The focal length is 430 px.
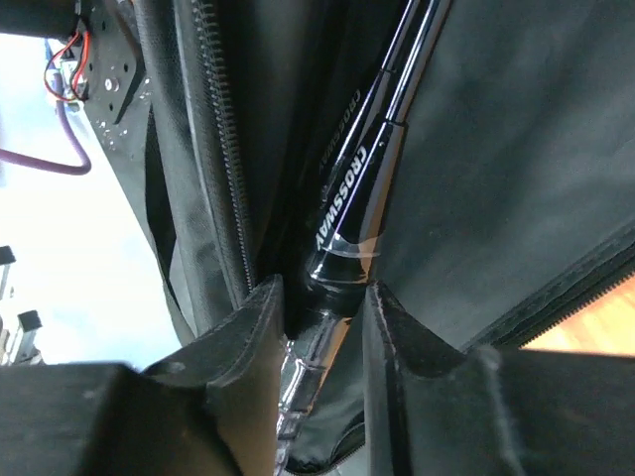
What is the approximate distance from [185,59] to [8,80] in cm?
53.1

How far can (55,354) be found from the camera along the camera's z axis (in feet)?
1.985

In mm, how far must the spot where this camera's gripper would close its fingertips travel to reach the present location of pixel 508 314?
83

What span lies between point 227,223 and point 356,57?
6.2 cm

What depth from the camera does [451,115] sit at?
0.538ft

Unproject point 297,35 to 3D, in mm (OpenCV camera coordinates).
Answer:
(-5, -53, 111)

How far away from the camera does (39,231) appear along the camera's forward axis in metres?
0.536

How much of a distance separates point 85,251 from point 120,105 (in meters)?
0.192

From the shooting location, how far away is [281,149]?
0.126 m

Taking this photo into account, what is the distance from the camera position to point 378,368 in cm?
7.8

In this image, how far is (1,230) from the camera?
651mm

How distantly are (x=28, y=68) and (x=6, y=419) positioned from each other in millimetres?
534

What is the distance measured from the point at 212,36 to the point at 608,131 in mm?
122

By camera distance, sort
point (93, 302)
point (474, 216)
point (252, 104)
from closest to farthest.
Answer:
point (252, 104) < point (474, 216) < point (93, 302)

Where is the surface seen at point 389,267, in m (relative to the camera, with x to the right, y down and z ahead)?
(0.034, 0.014, 0.200)

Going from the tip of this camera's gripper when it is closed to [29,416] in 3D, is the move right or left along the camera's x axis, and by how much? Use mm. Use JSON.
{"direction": "left", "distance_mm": 17}

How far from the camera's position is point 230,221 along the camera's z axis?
121 millimetres

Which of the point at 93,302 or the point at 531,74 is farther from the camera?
the point at 93,302

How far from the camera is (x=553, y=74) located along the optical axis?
0.455 ft

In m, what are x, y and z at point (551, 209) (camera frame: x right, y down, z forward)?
(0.082, -0.010, 0.148)

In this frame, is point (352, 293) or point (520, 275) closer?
point (352, 293)

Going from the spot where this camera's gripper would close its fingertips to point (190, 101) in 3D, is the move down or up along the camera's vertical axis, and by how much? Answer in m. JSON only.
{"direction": "up", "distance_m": 0.051}

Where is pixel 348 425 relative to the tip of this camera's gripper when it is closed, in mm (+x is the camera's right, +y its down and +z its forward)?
(21, 85, 81)

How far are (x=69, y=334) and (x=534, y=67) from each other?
58.7cm

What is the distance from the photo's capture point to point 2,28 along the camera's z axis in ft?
0.967

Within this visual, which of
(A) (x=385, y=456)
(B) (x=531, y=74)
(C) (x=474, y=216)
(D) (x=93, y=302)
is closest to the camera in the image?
(A) (x=385, y=456)

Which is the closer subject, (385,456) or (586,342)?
(385,456)
